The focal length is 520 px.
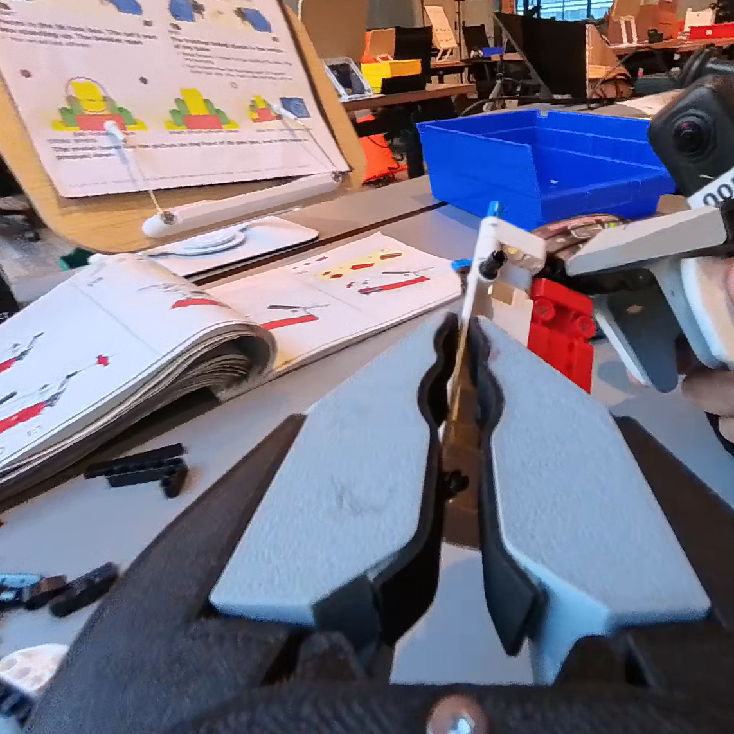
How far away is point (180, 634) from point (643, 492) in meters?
0.065

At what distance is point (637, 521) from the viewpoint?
6.9 cm

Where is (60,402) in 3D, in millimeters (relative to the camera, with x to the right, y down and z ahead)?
(-163, 20, 329)

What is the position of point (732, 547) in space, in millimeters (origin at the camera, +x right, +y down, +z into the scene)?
(51, 25, 63)

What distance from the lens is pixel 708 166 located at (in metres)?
0.242

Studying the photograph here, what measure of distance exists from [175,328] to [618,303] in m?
0.263

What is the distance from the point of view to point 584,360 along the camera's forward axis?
0.154m

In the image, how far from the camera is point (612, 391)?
0.987 feet

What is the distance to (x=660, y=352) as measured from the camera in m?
0.197

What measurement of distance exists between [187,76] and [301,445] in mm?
556

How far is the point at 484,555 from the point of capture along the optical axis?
75mm

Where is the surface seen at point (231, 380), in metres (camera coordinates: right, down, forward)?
(-0.081, 0.009, 0.361)

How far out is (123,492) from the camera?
0.981 ft

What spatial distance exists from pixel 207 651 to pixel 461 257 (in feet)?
1.693

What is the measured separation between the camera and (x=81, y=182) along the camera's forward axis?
1.556ft

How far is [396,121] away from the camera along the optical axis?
219.9cm

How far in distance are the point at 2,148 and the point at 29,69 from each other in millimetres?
73
